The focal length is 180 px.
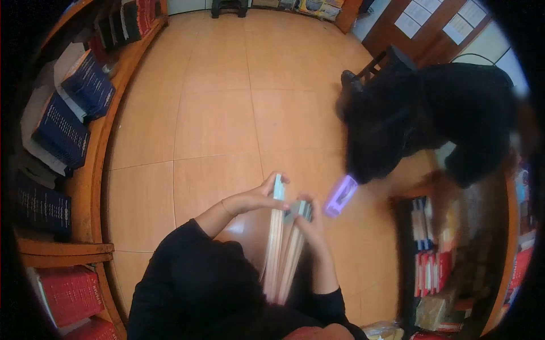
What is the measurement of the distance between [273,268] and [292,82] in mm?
1015

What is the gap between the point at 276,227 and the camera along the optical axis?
36.7cm

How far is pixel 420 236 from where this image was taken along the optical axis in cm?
63.1

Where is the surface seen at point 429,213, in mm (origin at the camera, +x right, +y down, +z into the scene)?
(764, 184, 600)

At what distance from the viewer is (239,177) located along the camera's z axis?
0.743 metres

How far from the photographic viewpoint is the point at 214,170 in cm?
72.1

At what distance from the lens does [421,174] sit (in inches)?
32.80

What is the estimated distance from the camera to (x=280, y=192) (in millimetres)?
394

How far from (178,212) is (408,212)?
3.712 feet

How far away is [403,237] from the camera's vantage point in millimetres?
746

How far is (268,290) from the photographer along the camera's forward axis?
0.321 metres

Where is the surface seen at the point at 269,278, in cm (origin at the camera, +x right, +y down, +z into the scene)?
(-1.3, 22.1, 33.2)

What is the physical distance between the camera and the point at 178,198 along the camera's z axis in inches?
25.40

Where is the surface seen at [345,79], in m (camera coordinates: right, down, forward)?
(0.414, -0.571, 0.860)
